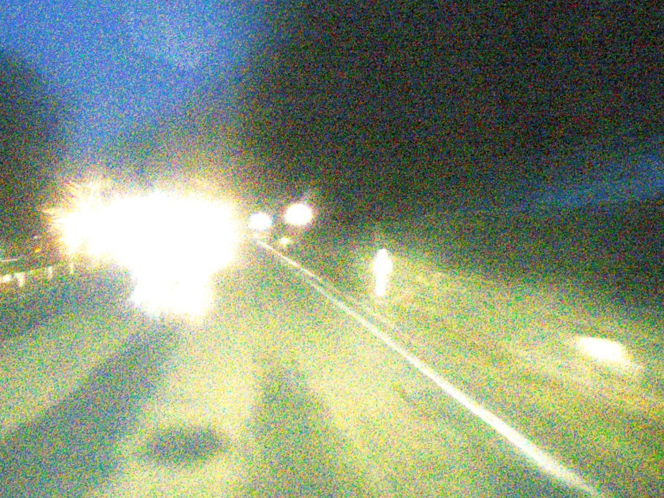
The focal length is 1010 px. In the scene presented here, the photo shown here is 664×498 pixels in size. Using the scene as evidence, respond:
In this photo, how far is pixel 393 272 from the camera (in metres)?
21.7

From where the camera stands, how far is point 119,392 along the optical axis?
30.2ft

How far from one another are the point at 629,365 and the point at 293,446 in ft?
10.5

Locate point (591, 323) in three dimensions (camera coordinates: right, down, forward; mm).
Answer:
(2465, 675, 9762)

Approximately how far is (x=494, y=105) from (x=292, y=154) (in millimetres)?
37130

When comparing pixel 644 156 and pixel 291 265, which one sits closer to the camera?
pixel 644 156

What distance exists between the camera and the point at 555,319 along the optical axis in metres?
10.9

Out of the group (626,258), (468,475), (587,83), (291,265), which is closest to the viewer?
(468,475)

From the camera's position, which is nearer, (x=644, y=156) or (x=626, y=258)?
(x=626, y=258)

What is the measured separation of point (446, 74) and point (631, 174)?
1624cm

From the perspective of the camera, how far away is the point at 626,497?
6.14 m

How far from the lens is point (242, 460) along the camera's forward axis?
6.76 m

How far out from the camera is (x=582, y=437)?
742 cm

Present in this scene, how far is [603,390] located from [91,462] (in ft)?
14.3

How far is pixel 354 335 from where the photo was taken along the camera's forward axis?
14833mm

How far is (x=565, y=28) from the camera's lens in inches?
714

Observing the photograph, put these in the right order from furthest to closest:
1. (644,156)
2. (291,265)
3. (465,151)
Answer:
(291,265) → (465,151) → (644,156)

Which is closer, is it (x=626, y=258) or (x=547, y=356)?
(x=626, y=258)

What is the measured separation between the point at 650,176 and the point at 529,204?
7.56ft

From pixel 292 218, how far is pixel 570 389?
170ft

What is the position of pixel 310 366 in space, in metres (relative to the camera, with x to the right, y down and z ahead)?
(-0.25, 1.26, 11.36)

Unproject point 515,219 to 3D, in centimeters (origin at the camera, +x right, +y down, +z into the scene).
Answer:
(231, -36, 1290)

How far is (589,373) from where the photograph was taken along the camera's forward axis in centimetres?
958
